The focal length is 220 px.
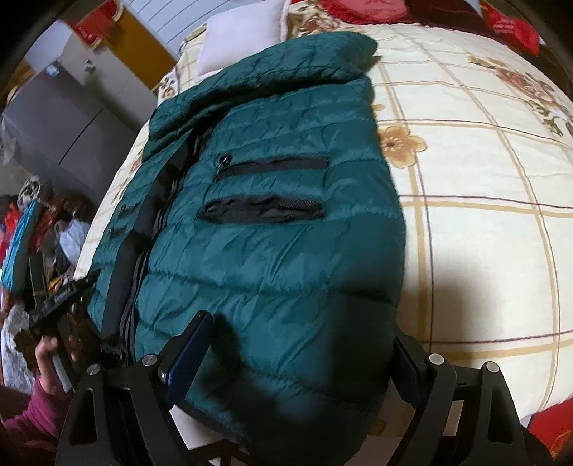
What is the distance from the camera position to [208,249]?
0.149 m

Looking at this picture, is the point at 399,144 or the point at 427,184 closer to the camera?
the point at 427,184

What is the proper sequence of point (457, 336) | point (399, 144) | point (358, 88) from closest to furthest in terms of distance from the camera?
point (457, 336) → point (399, 144) → point (358, 88)

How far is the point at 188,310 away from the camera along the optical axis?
0.135m

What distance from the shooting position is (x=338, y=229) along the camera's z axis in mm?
117

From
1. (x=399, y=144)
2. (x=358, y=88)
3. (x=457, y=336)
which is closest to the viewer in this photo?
(x=457, y=336)

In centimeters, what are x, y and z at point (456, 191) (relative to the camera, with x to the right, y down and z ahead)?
(12.1, -4.6, 12.1)

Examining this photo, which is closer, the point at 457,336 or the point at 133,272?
the point at 457,336

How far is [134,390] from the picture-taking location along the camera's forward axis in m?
0.050

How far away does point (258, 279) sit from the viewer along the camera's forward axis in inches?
4.84

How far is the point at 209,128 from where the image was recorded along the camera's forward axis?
26.3cm

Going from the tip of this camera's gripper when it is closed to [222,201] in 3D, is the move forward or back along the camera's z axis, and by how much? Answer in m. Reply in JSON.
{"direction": "forward", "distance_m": 0.044}

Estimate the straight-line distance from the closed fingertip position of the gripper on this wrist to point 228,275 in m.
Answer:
0.045

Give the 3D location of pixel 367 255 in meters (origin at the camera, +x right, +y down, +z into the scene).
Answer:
(0.038, 0.000, 0.102)

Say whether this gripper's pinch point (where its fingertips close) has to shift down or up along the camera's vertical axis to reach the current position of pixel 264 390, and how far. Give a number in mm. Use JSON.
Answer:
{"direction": "down", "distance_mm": 27}

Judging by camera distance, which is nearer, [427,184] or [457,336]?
[457,336]

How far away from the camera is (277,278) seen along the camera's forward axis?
117mm

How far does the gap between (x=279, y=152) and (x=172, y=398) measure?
0.587 ft

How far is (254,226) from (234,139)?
133 mm

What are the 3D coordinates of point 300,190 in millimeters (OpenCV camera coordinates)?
(8, -43, 144)

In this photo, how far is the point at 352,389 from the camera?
0.254ft

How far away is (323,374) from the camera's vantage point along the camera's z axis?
3.24 inches

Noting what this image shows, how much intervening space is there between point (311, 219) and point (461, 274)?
0.329 feet

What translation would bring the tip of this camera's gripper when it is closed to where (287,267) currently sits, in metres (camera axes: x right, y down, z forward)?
(-0.002, -0.030, -0.013)

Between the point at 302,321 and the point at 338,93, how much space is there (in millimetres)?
224

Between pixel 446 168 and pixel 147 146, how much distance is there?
517mm

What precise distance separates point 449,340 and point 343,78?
267 mm
